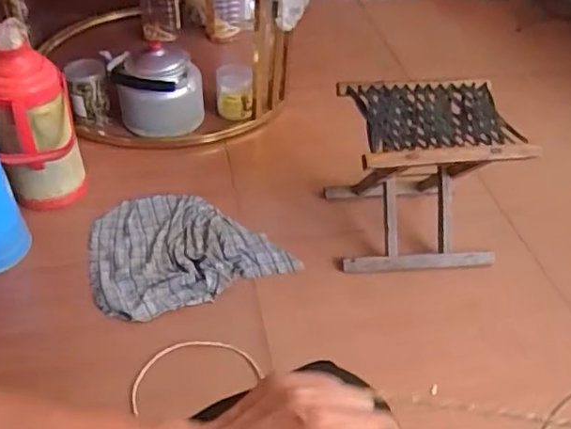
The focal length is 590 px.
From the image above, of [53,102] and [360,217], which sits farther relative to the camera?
[360,217]

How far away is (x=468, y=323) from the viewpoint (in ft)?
3.592

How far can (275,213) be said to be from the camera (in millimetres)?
1312

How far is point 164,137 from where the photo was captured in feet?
4.712

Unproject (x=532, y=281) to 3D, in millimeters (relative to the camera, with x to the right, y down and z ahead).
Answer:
(480, 130, 1143)

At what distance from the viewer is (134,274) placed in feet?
3.722

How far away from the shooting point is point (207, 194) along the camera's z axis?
1340 millimetres

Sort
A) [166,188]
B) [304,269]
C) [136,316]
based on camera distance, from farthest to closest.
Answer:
[166,188] → [304,269] → [136,316]

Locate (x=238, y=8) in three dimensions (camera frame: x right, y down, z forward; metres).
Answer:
(-0.142, -0.613, 1.757)

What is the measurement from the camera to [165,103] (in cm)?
137.3

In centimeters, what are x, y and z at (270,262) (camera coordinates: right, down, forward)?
(-2.9, 9.8, 118.7)

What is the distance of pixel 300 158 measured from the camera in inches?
54.63

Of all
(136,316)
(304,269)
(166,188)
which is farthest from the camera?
(166,188)

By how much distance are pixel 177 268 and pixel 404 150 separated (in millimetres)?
489

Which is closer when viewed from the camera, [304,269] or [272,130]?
[304,269]

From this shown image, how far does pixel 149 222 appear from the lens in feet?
4.013

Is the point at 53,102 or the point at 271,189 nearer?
the point at 53,102

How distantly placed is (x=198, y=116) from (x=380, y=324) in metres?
0.656

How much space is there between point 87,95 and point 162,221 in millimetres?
396

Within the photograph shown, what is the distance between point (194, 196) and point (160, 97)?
0.830ft

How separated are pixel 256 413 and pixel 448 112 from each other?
92.1cm

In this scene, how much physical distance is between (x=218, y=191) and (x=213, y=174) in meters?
0.044

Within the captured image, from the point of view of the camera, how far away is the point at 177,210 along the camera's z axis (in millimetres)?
1264
